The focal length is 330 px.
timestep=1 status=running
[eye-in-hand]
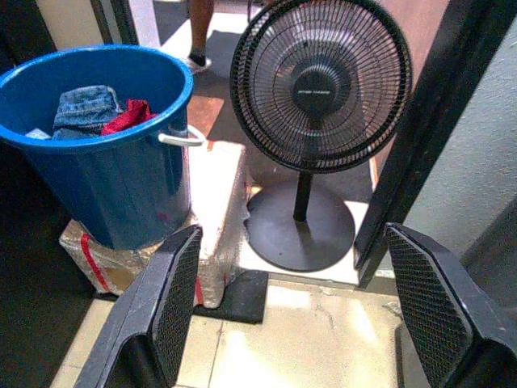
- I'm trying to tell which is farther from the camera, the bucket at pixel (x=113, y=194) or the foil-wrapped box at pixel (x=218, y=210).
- The foil-wrapped box.
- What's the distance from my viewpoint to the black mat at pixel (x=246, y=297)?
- 84.5 centimeters.
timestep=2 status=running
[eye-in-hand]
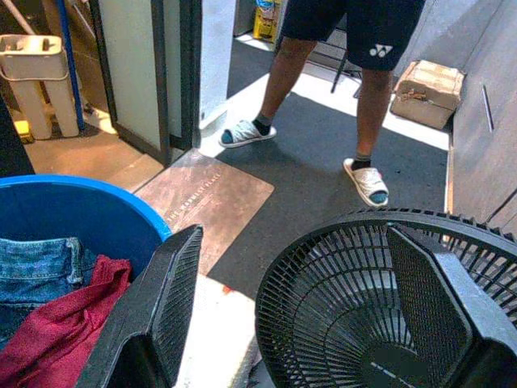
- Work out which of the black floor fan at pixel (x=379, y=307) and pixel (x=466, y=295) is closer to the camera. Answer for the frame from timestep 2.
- Pixel (x=466, y=295).
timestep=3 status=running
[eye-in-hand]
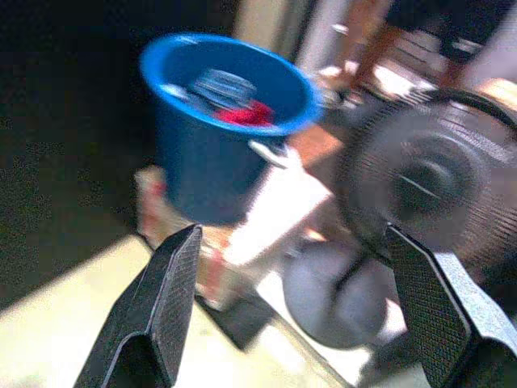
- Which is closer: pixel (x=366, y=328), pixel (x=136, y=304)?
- Pixel (x=136, y=304).
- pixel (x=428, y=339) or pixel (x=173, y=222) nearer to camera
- Pixel (x=428, y=339).
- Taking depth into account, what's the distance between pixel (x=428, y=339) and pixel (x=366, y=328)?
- 91.2 centimeters.
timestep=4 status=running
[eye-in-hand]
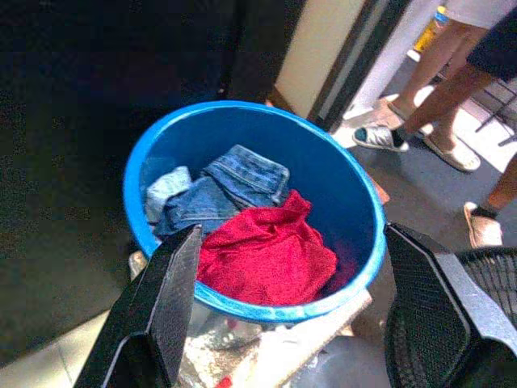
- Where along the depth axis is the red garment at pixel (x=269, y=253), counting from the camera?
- 47.9 centimeters.
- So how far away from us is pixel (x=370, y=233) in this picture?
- 41.1 centimeters.
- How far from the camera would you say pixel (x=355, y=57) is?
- 114.4 centimeters.
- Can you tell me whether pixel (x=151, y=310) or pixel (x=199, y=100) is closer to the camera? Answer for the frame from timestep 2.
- Pixel (x=151, y=310).
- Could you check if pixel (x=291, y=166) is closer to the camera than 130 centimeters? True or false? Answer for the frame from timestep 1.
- True.
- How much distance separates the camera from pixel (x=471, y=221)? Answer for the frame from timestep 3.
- 55.3 centimeters.
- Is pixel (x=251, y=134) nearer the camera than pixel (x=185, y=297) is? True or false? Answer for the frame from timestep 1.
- False.
